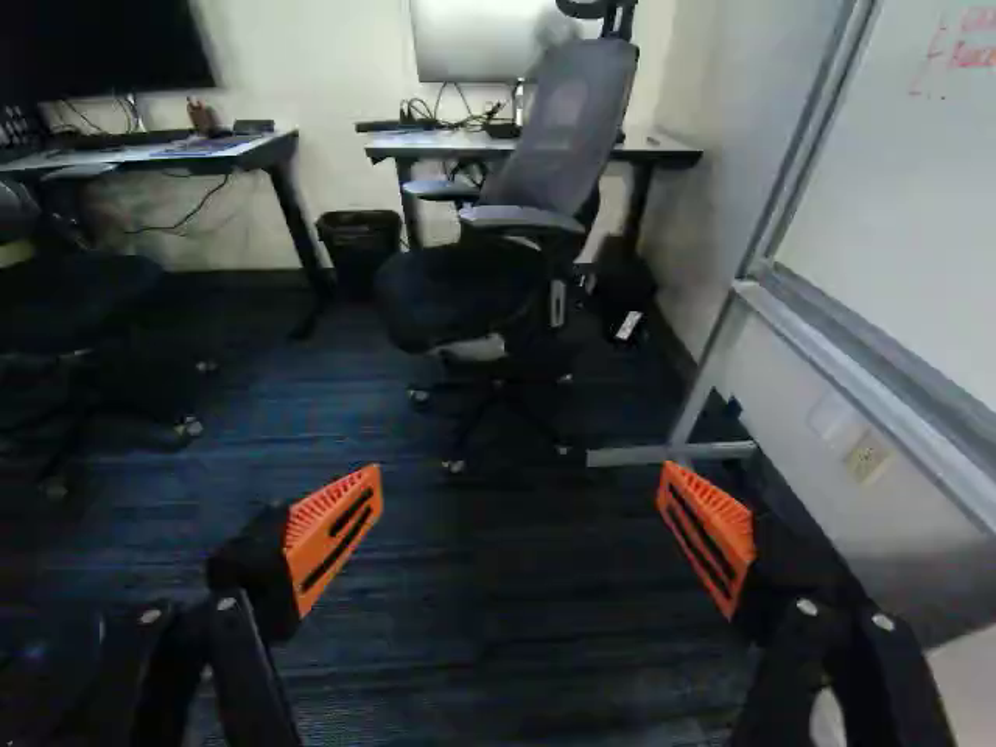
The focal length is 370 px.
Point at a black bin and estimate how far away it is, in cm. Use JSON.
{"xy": [361, 241], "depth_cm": 179.7}
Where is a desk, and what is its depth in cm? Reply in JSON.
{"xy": [663, 151], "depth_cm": 135.9}
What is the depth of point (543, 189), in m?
0.86
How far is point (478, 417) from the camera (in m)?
1.29
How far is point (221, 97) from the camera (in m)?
1.53
